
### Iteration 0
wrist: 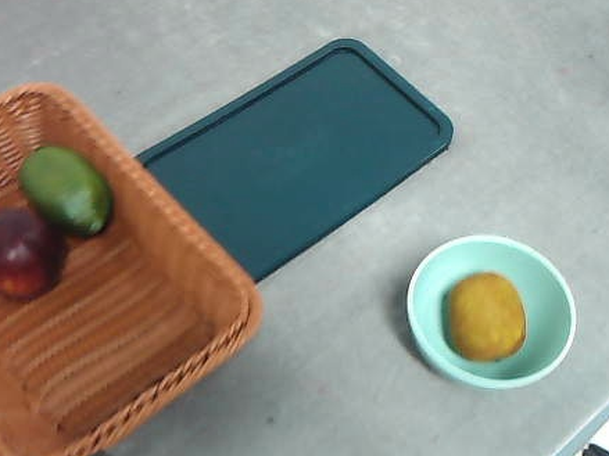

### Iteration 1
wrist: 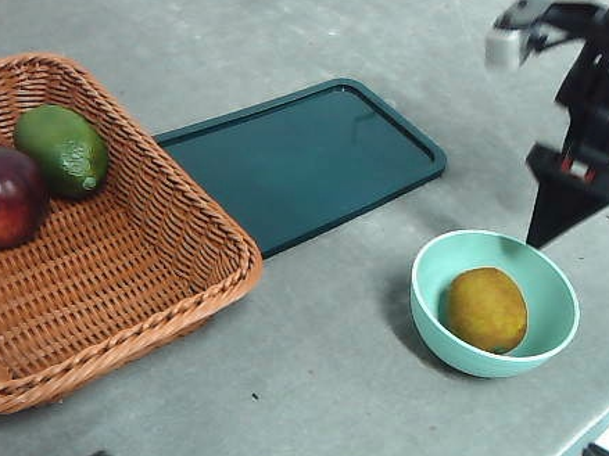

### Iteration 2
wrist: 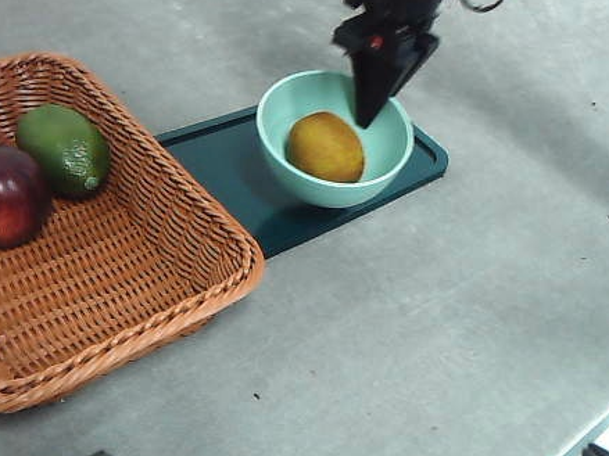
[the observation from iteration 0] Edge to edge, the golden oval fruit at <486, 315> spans 2.3 inches.
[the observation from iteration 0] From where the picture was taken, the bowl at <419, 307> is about 19.2 inches away.
